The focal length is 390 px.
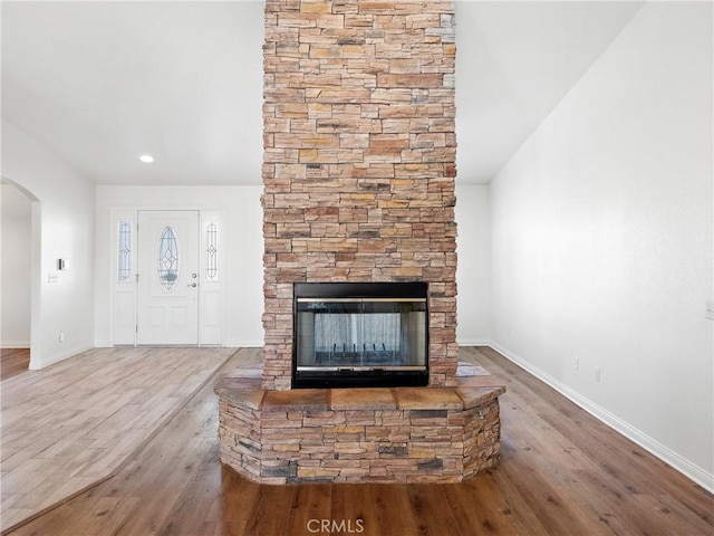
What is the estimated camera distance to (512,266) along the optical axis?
509 cm

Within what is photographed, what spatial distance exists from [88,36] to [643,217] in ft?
13.6

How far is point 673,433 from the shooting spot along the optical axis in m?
2.34

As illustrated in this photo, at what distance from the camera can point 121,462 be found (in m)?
2.38

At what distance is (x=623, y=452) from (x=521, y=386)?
4.58 feet

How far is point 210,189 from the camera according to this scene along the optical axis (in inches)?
240

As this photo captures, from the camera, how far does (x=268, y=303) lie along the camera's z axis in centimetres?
246

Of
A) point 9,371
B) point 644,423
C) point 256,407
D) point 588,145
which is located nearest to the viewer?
point 256,407

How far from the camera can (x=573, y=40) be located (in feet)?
9.55

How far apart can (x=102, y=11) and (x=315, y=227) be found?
215 centimetres

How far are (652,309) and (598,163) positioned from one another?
1.23 metres

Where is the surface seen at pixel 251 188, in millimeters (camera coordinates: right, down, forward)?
(-1634, -1236, 6113)

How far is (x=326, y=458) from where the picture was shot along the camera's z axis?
2193 millimetres

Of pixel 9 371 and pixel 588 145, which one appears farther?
pixel 9 371

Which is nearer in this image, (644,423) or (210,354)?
(644,423)

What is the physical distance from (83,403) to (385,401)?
2.86 meters

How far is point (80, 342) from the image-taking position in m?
5.57

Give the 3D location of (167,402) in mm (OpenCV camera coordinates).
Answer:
(-1666, 1184, 3475)

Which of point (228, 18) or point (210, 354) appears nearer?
point (228, 18)

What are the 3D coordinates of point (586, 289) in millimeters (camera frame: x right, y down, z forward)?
(1914, 182, 3293)

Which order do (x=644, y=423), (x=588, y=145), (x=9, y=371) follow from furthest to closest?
1. (x=9, y=371)
2. (x=588, y=145)
3. (x=644, y=423)

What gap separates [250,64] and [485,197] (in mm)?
4079

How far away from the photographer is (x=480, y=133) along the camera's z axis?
4395 millimetres
